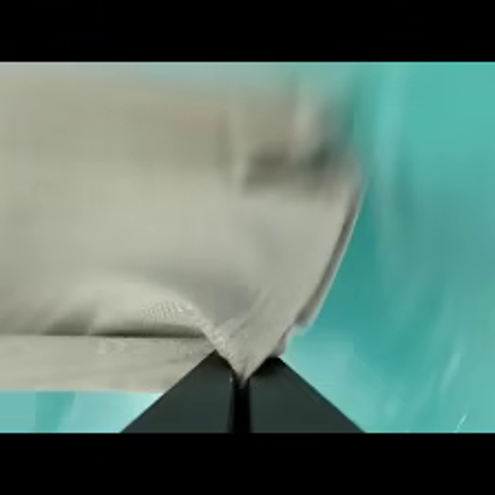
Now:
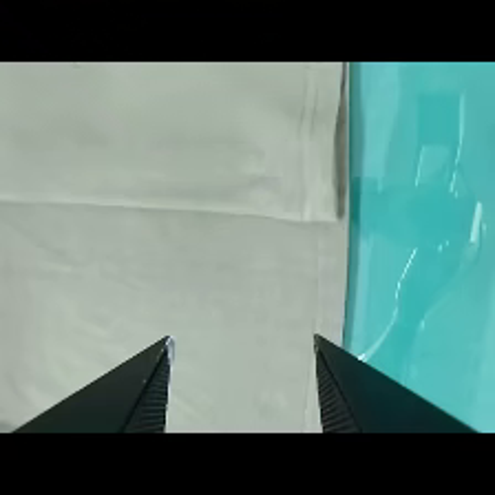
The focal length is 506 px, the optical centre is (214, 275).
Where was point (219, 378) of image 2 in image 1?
hidden
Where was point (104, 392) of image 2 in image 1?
on the gripper
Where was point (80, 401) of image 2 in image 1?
on the gripper
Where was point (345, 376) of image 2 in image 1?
on the gripper
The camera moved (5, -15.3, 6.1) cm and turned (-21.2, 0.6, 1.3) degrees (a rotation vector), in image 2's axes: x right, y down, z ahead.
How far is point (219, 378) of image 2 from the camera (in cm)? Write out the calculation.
Same point in image 1: hidden, so can't triangulate
Estimated depth ~ 36.8 cm
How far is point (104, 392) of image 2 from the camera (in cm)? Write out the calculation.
Same point in image 1: it moves with the camera, so can't triangulate
Estimated depth ~ 12.2 cm
